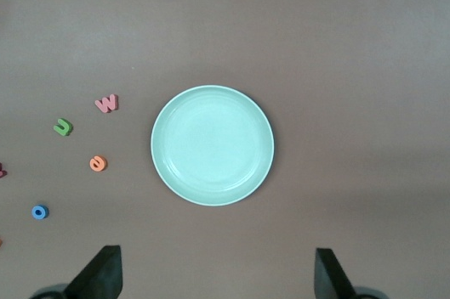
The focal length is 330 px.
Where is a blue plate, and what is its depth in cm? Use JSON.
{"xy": [211, 142], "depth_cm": 55.0}
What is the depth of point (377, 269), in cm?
57.8
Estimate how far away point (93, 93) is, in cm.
55.0
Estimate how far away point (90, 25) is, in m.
0.532
